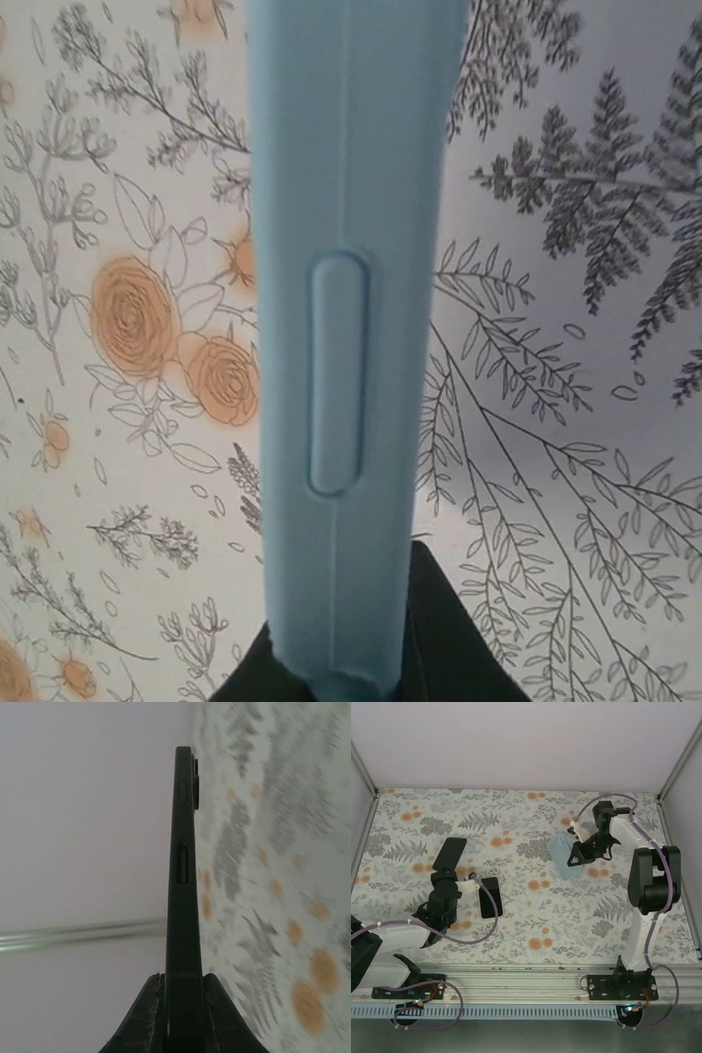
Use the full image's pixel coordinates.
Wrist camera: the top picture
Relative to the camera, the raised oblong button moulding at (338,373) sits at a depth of 5.1 centimeters.
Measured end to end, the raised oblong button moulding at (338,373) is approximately 2.1 centimeters.
